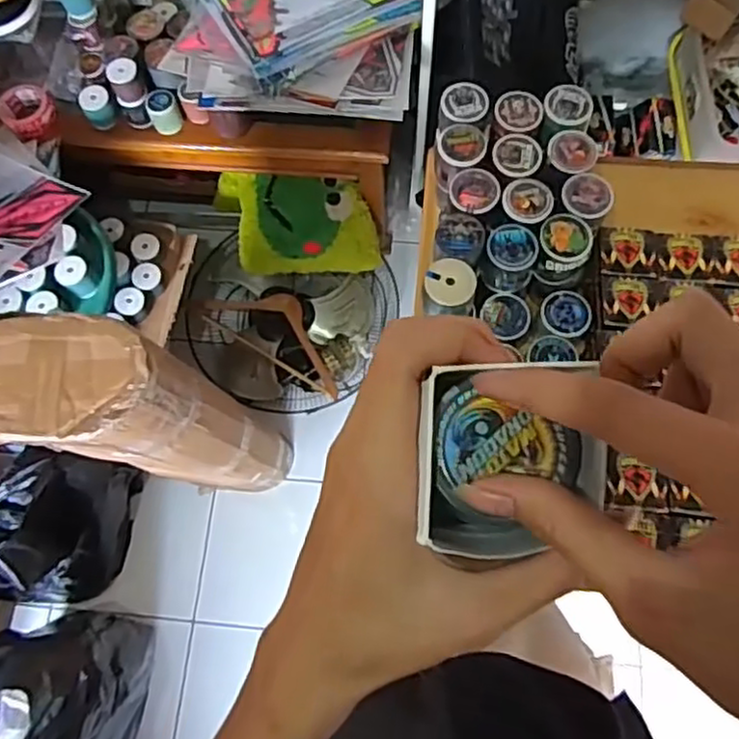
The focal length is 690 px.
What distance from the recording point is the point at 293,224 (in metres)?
1.442

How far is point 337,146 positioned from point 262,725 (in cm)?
119.3

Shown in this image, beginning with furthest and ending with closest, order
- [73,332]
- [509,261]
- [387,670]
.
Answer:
[73,332], [509,261], [387,670]

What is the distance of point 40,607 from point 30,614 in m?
0.024

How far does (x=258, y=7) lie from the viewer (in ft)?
3.732

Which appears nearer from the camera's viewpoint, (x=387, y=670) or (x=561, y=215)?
(x=387, y=670)

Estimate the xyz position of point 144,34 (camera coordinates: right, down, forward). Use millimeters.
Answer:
(-436, -655, 1288)

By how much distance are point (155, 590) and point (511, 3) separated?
1.468 metres

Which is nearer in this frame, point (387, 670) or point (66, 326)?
point (387, 670)

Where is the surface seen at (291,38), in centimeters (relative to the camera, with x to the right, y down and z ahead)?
(-13.2, -56.8, 112.8)

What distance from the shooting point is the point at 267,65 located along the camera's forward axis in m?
1.134

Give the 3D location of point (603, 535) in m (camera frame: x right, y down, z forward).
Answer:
(0.072, 0.050, 0.218)

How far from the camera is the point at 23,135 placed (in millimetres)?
1309

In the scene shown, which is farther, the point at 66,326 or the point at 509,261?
the point at 66,326

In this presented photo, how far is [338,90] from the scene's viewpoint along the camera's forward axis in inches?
45.31

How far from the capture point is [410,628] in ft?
0.852

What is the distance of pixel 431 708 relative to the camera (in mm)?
526

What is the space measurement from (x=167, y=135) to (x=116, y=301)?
0.346 m

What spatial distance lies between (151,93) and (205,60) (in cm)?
16.3

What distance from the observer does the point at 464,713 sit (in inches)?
20.74

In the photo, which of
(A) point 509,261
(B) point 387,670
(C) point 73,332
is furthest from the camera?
(C) point 73,332

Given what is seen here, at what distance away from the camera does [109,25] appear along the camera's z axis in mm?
1322

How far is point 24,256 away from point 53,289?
130mm
